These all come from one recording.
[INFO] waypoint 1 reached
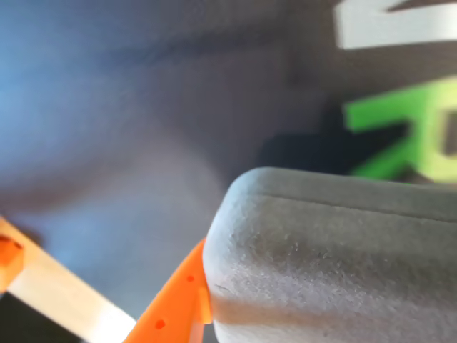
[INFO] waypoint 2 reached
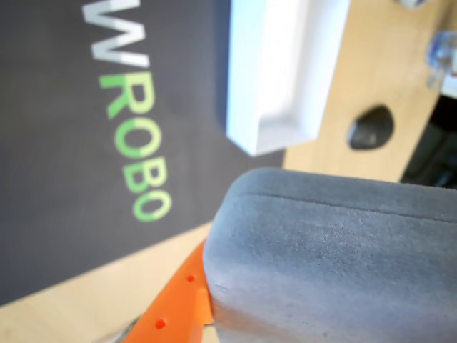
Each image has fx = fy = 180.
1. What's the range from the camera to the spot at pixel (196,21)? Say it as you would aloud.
eighteen centimetres
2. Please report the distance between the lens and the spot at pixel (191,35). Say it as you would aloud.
eighteen centimetres
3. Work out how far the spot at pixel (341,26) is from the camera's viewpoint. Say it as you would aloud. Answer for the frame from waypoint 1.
eight centimetres
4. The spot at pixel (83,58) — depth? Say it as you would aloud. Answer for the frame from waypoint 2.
sixteen centimetres
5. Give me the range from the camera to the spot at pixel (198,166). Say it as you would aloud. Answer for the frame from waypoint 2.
twenty-five centimetres
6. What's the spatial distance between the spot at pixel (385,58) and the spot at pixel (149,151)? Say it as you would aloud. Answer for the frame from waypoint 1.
fifteen centimetres
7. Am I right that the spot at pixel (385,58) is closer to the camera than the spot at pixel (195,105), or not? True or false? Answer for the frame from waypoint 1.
true
